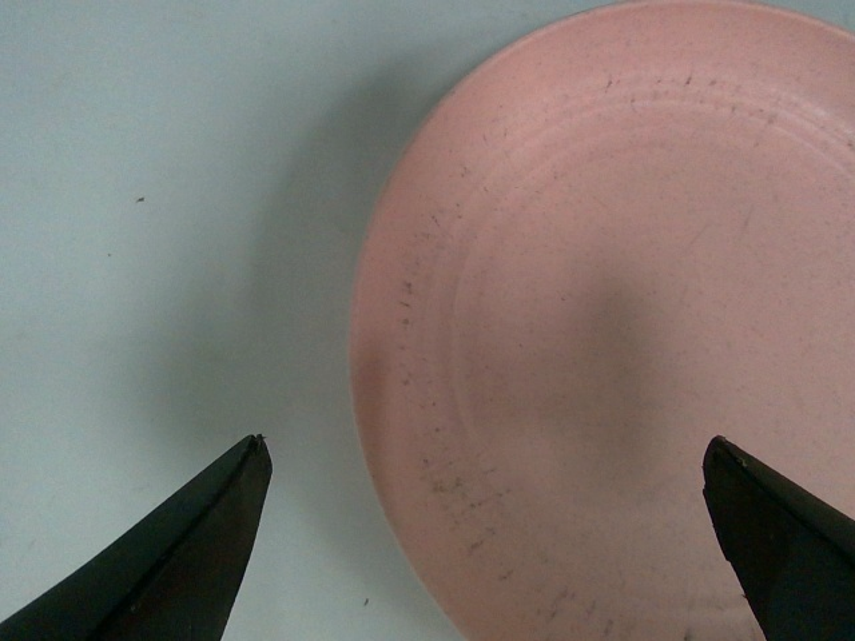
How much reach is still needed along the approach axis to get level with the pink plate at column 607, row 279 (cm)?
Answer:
about 8.9 cm
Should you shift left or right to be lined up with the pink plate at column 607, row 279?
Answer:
right
